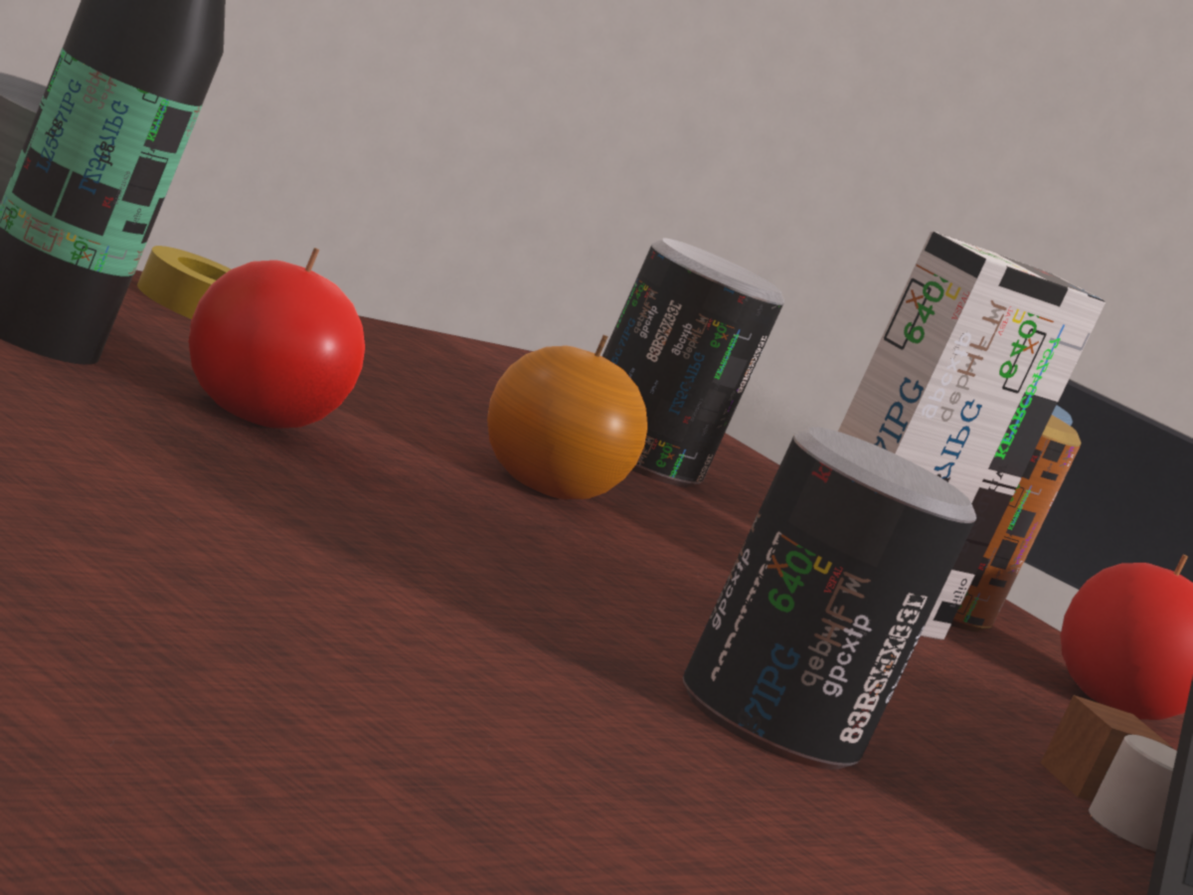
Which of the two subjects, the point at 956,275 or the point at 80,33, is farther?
the point at 956,275

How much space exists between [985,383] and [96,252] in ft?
1.35

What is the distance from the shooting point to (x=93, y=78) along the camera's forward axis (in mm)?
1071

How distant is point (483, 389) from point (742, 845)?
564 millimetres

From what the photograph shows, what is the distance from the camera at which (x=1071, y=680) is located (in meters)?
1.34

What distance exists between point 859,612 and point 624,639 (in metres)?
0.12

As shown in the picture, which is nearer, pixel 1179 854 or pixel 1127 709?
pixel 1179 854

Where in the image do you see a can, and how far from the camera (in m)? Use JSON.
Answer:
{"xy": [690, 352], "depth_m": 1.358}

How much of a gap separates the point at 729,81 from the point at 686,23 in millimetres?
117

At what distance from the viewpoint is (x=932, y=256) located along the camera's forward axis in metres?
1.23

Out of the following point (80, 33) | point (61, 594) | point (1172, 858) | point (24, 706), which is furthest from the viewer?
point (80, 33)

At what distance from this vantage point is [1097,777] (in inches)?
44.35

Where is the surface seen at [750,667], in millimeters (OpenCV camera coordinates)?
(56, 80, 992)

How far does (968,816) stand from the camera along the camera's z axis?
3.373 feet

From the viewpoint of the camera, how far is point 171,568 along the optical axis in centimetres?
90.3

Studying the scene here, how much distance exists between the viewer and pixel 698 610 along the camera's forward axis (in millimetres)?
1156

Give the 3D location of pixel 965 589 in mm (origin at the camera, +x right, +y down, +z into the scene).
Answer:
(176, 68, 1298)

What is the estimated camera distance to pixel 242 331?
3.612ft
